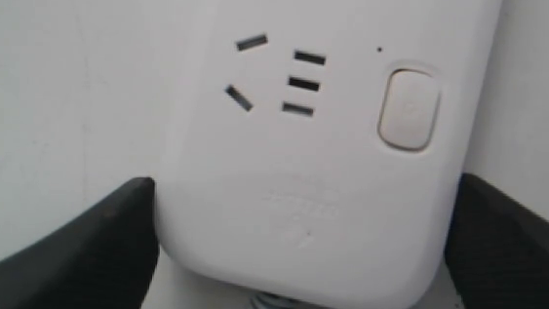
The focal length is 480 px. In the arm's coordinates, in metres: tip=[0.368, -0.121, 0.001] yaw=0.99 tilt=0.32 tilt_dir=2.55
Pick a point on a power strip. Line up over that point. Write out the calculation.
Power strip: at (310, 183)
Spot straight below the gripper: (305, 230)
Offset right in the picture ≈ 0.001 m
Offset up in the picture ≈ 0.014 m
Picture right, in the arm's axes = (cos(yaw), sin(yaw)) = (cos(0.99), sin(0.99)) = (0.549, 0.836)
Picture up, in the arm's axes = (-sin(yaw), cos(yaw)) = (-0.836, 0.549)
Move = offset right * picture right + offset up * picture up = 0.001 * (0.549, 0.836) + 0.014 * (-0.836, 0.549) = (-0.011, 0.009) m
Target = tip + move = (0.368, -0.121) + (-0.011, 0.009) = (0.357, -0.112) m
Distance to move = sqrt((-0.011)^2 + 0.009^2) = 0.014 m
Lined up before moving (within 0.02 m)? 0.014 < 0.02, so yes
